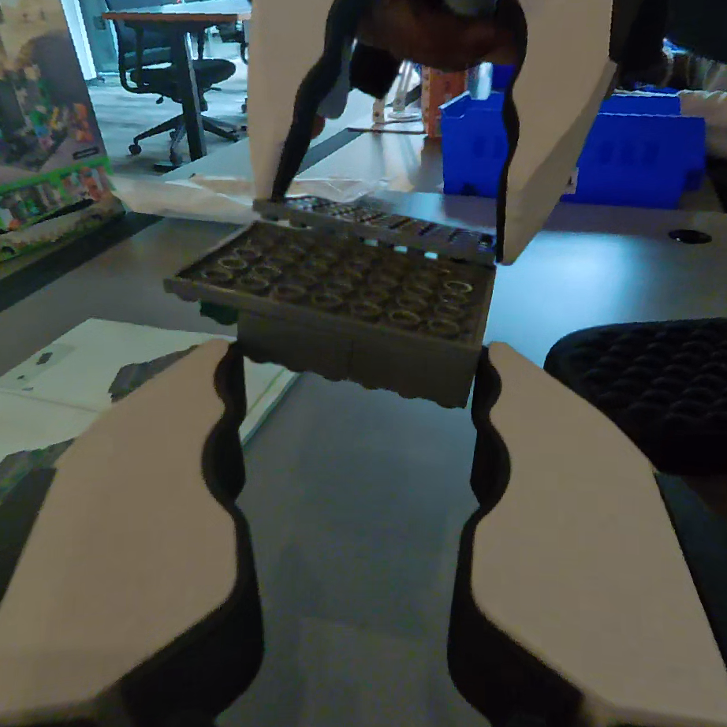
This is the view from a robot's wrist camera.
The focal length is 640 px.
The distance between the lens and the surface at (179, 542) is 78mm.
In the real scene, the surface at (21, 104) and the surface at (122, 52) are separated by 3528mm, point to point.
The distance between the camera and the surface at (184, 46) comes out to 3219mm.
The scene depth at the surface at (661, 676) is 63mm.
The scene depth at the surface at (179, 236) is 613mm.
